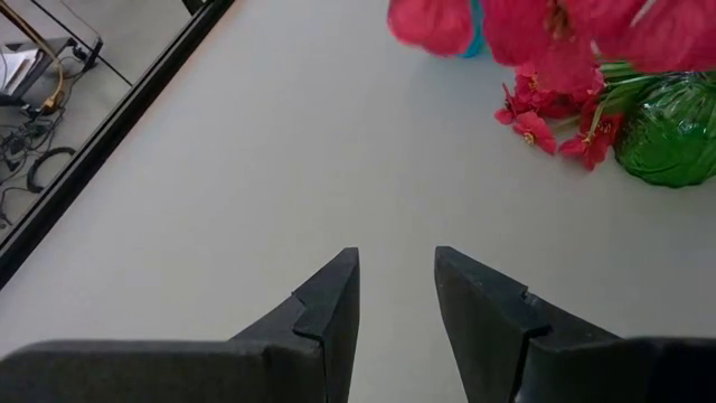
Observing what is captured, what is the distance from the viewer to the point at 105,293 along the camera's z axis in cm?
30.2

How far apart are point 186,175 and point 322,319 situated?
336 millimetres

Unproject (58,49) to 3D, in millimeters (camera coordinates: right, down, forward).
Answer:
(-1923, -987, 2281)

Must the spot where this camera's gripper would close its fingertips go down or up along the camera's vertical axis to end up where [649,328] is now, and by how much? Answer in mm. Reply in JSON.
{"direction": "down", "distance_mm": 52}

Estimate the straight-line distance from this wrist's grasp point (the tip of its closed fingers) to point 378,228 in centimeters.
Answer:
16.7

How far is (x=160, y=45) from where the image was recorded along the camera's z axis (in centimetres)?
225.9

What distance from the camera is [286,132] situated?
0.351 metres

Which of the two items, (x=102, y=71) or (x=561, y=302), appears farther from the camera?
(x=102, y=71)

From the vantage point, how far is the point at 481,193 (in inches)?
10.76

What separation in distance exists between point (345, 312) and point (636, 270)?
22.6 centimetres

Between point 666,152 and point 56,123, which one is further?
point 56,123

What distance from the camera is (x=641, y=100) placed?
232 mm

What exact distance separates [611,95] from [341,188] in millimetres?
206

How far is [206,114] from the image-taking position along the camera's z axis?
393 millimetres

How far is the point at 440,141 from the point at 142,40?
2738mm

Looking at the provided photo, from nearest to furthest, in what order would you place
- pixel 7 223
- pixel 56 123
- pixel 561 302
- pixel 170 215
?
pixel 561 302, pixel 170 215, pixel 7 223, pixel 56 123

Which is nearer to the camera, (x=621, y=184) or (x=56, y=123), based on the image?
(x=621, y=184)

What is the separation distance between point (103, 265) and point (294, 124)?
21.3 centimetres

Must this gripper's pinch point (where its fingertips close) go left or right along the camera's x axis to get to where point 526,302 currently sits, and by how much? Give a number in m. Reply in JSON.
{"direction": "right", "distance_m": 0.022}

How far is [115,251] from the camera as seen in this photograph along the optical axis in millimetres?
323

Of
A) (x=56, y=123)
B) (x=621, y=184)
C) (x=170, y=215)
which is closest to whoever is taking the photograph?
(x=621, y=184)

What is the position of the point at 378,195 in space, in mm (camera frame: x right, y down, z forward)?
(14, -8, 292)

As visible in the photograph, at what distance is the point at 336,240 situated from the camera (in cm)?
28.0

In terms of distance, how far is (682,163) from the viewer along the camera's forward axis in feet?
0.736

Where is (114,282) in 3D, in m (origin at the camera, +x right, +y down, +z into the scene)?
(-0.210, 0.066, 0.306)

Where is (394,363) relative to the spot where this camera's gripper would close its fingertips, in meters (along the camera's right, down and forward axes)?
(0.011, 0.080, 0.117)

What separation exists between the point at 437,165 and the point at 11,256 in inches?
15.86
